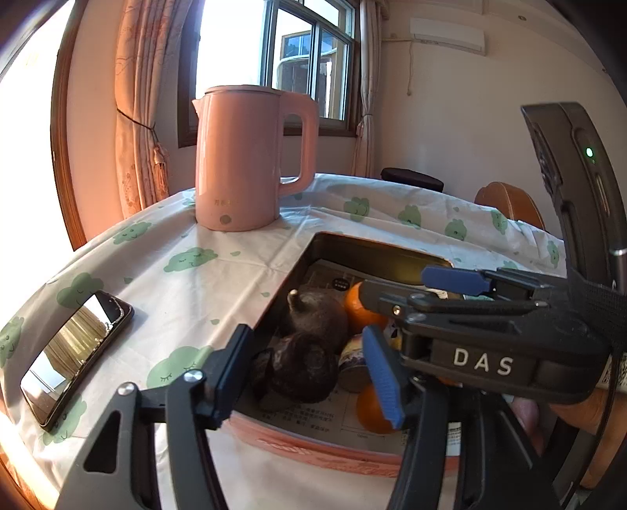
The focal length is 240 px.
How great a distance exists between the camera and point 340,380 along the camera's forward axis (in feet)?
0.471

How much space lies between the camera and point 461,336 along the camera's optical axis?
0.063 metres

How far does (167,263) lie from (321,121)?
1.876 meters

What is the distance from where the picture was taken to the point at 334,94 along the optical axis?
1796 mm

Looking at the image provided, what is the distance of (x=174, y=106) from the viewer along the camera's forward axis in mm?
705

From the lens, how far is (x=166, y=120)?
69.4 centimetres

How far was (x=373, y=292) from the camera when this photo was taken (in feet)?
0.441

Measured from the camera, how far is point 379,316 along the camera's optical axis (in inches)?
6.46

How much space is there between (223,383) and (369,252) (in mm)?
204

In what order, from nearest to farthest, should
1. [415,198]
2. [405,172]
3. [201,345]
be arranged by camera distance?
1. [201,345]
2. [415,198]
3. [405,172]

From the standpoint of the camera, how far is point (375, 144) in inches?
87.65

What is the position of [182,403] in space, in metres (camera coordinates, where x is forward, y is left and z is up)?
(0.059, 0.039, -0.042)

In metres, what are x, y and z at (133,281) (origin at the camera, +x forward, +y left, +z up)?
(0.225, 0.201, -0.015)

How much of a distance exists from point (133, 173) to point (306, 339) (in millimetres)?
865

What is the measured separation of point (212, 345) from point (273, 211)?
251 mm

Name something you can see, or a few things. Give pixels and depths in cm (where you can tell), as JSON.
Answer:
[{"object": "pink electric kettle", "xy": [239, 156], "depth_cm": 29.2}, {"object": "dark pear-shaped fruit", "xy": [315, 309], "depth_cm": 15.3}, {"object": "dark wrinkled fruit", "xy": [301, 367], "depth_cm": 11.5}, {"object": "phone", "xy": [74, 353]}]

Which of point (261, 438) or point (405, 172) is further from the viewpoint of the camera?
point (405, 172)

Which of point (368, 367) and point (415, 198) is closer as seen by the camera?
point (368, 367)
